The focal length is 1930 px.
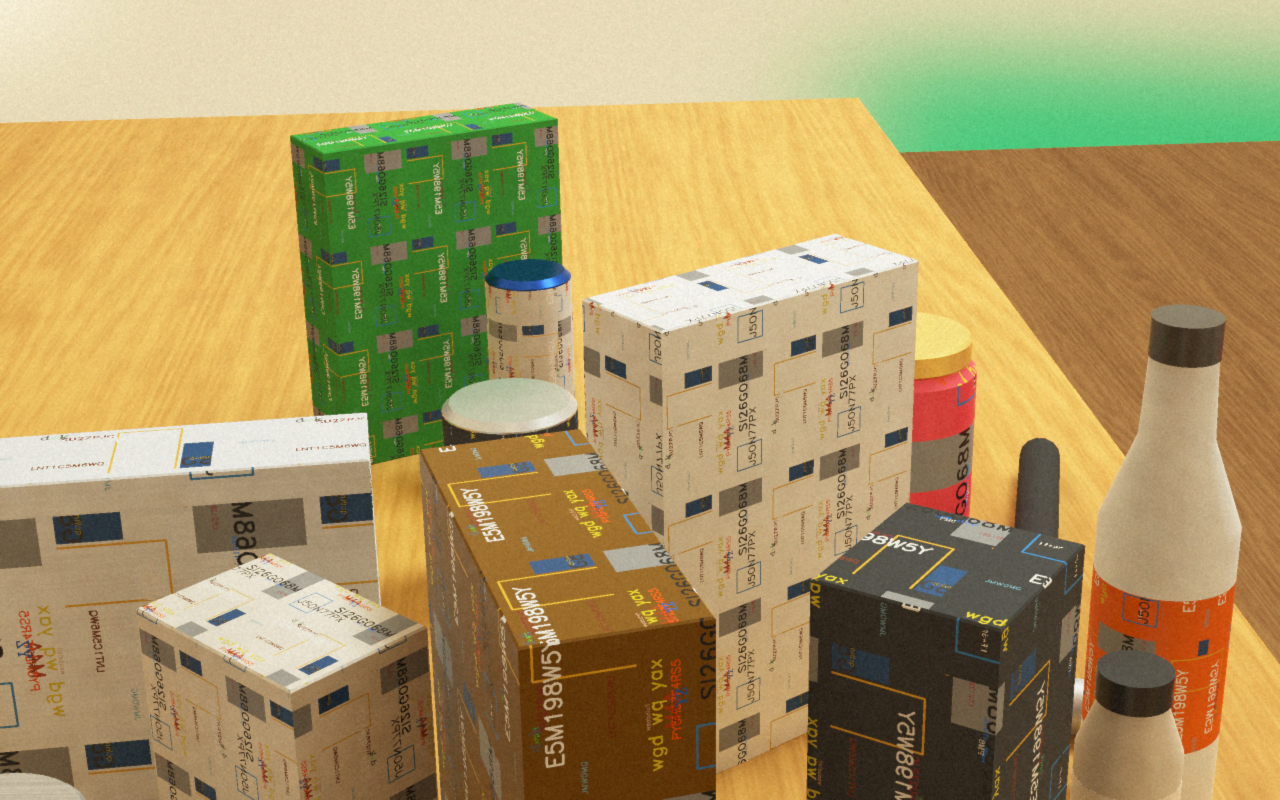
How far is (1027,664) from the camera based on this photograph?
63.9 centimetres

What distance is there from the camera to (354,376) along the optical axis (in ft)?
3.992

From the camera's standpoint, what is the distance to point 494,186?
1226 millimetres

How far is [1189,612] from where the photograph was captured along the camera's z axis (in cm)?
81.0

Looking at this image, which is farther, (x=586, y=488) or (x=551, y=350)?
(x=551, y=350)

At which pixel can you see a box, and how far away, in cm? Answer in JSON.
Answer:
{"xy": [415, 256], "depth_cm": 121.2}

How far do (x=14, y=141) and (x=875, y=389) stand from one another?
144.4 centimetres

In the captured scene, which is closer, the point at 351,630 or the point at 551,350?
the point at 351,630

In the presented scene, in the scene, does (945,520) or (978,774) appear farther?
(945,520)

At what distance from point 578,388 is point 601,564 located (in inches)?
28.37

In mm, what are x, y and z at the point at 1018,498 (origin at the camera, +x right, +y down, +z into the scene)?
(223, 58, 1136)

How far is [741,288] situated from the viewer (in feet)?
2.787

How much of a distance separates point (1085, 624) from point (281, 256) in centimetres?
87.8

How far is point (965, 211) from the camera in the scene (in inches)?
190.66

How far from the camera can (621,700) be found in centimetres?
61.3

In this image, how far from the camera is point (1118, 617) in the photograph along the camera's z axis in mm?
823

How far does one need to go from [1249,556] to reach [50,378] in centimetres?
214.9

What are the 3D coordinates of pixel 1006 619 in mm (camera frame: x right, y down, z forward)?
(117, 70, 617)
